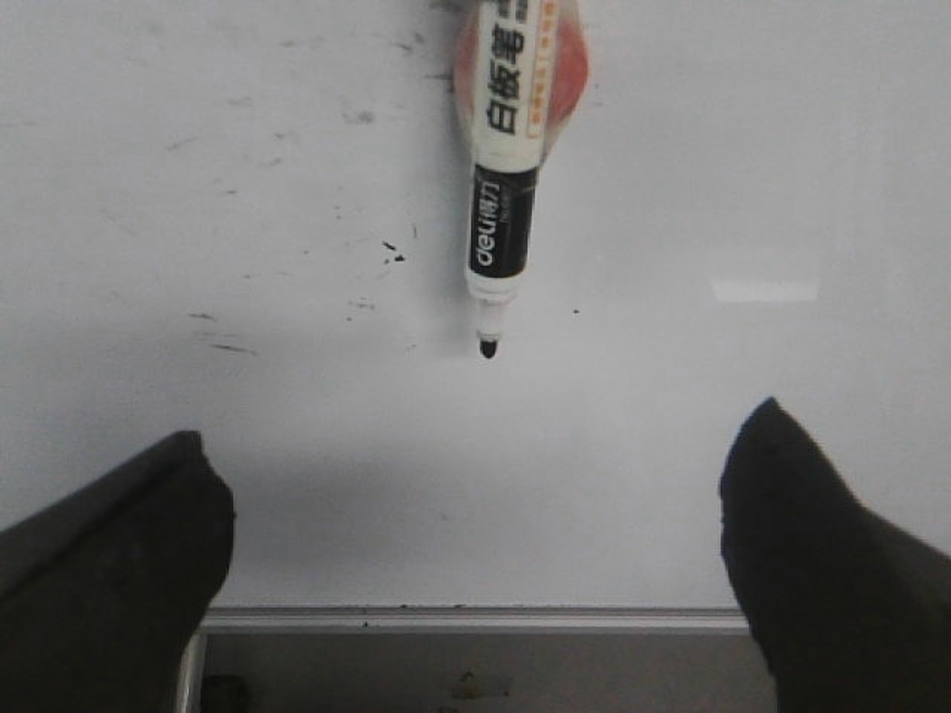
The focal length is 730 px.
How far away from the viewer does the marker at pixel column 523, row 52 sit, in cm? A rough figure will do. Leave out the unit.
15

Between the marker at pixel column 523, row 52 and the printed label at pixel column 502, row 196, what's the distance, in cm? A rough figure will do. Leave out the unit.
3

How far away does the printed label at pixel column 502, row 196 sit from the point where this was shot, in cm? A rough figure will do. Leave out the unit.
17

